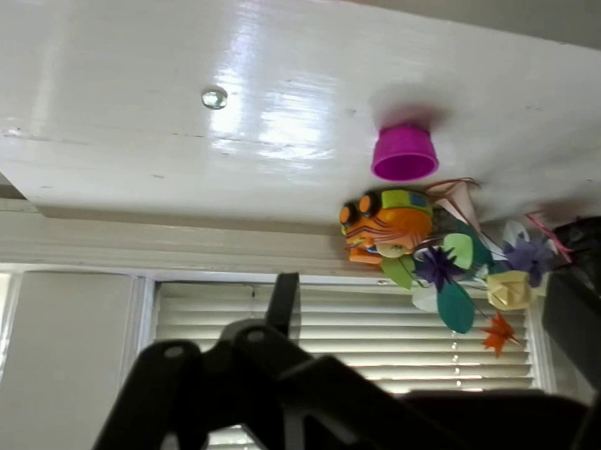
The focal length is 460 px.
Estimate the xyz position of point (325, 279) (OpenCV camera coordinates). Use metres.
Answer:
(0.037, 0.080, 0.666)

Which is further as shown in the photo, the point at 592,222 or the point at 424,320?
the point at 424,320

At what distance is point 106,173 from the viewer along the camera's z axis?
1.652 ft

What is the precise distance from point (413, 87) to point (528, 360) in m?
0.57

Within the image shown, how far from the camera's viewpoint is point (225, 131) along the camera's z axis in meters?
0.41

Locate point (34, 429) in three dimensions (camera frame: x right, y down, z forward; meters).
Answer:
(-0.311, 0.242, 0.568)

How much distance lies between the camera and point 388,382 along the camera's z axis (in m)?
0.67

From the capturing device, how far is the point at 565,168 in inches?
18.42

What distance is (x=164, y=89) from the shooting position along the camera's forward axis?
36.0 centimetres

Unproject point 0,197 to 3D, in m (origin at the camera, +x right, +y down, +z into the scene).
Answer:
(-0.389, -0.036, 0.634)

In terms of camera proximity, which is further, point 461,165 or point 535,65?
point 461,165

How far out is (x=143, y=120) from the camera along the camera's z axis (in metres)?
0.40

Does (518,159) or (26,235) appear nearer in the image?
(518,159)

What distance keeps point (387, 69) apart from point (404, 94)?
0.03m

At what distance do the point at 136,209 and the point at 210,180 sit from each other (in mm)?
147

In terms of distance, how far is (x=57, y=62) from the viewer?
13.20 inches

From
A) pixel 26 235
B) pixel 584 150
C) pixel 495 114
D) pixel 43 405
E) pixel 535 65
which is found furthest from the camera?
pixel 26 235

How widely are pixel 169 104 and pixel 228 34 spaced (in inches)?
3.97

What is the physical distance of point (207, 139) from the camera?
1.404 ft

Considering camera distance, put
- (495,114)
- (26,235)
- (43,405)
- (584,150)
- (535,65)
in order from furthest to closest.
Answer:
(26,235)
(43,405)
(584,150)
(495,114)
(535,65)

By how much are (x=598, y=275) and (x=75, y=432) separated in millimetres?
723

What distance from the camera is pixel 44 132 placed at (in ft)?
1.40

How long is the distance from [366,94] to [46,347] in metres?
0.51
